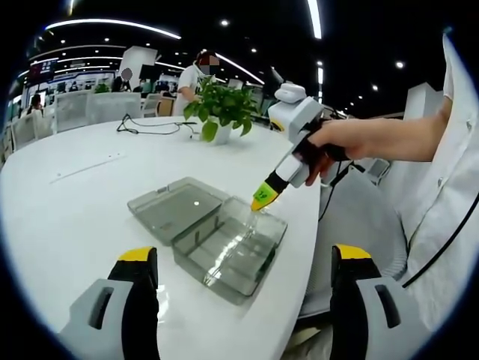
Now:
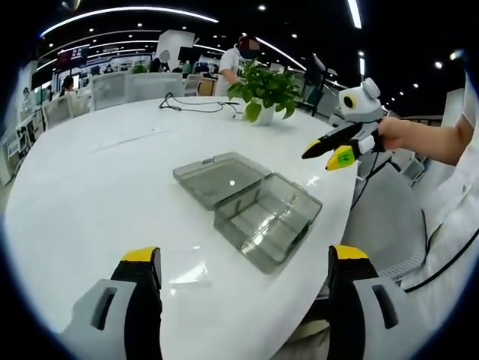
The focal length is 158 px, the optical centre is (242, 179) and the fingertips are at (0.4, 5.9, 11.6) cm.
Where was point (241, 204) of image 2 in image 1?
[200, 235]
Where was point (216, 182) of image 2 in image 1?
[173, 213]
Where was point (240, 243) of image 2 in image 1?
[203, 278]
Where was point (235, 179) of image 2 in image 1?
[193, 207]
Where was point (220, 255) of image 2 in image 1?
[184, 291]
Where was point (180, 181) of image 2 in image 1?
[135, 214]
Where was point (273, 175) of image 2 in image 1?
[232, 199]
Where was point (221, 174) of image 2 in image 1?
[177, 203]
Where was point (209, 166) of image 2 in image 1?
[164, 195]
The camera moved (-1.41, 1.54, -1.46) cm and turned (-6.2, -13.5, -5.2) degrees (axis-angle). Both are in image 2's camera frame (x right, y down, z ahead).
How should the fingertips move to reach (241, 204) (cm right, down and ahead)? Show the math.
In image 1: (200, 235)
Lens distortion: small
Without the rotation = (200, 235) rotated by (6.2, 13.5, 5.2) degrees = (235, 213)
Parallax in y = 213 - 204 = 9 px, too small to triangulate
Depth ≈ 25.7 cm
Right of the camera = (x - centre x) * depth / focal length = (241 - 242) * 25.7 / 158 = -0.2 cm
Down from the camera = (y - centre y) * depth / focal length = (204 - 179) * 25.7 / 158 = 4.1 cm
From the fingertips = (right, down, depth) - fingertips = (-0.2, 4.1, 25.7) - (0.4, 5.9, 11.6) = (-0.6, -1.8, 14.1) cm
Between the fingers? no
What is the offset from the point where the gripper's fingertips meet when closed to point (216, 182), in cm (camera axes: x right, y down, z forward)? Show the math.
In image 1: (173, 213)
Lens distortion: small
Without the rotation = (173, 213) rotated by (6.2, 13.5, 5.2) degrees = (213, 189)
Parallax in y = 189 - 182 = 7 px, too small to triangulate
Depth ≈ 27.4 cm
Right of the camera = (x - centre x) * depth / focal length = (216 - 242) * 27.4 / 158 = -4.5 cm
Down from the camera = (y - centre y) * depth / focal length = (182 - 179) * 27.4 / 158 = 0.5 cm
From the fingertips = (right, down, depth) - fingertips = (-4.5, 0.5, 27.4) - (0.4, 5.9, 11.6) = (-4.9, -5.4, 15.8) cm
Between the fingers? no
